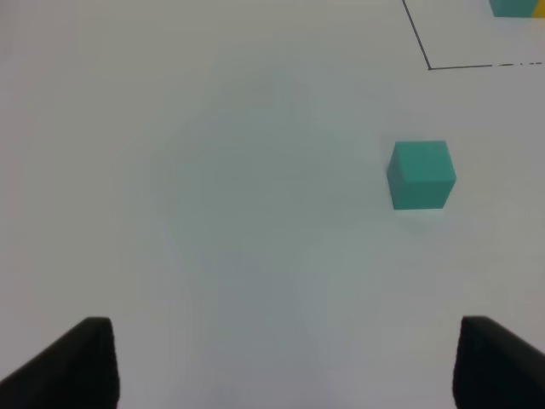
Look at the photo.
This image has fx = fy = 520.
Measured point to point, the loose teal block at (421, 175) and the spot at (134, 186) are 203 millimetres apart.
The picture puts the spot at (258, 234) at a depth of 354 millimetres.
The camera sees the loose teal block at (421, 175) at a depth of 349 millimetres.
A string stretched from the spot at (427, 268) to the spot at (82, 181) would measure 250 millimetres.
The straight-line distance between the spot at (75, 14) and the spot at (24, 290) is 286 millimetres.
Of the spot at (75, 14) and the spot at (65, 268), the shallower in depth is the spot at (65, 268).
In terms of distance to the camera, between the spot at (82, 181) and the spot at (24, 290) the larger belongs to the spot at (82, 181).
